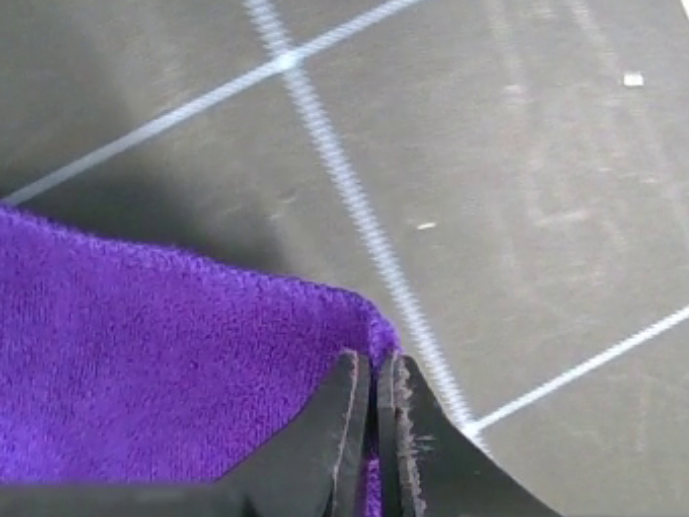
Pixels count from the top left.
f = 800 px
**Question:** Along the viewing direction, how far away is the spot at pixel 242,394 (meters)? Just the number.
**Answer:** 0.183

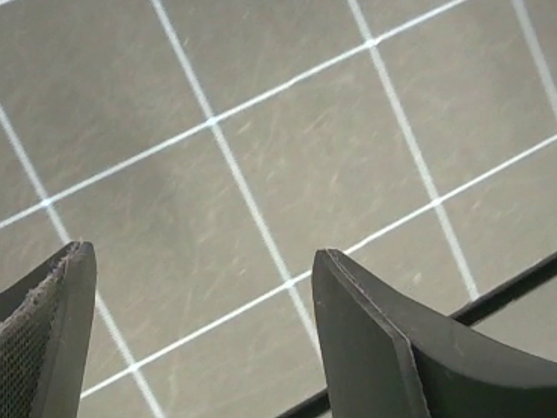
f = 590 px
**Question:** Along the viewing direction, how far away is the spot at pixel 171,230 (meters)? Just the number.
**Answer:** 0.342

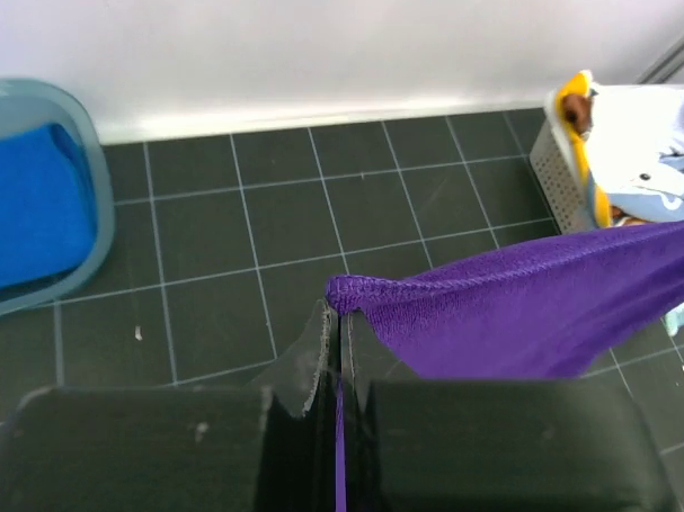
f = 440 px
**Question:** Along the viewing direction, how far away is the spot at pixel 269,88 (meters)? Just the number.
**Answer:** 0.560

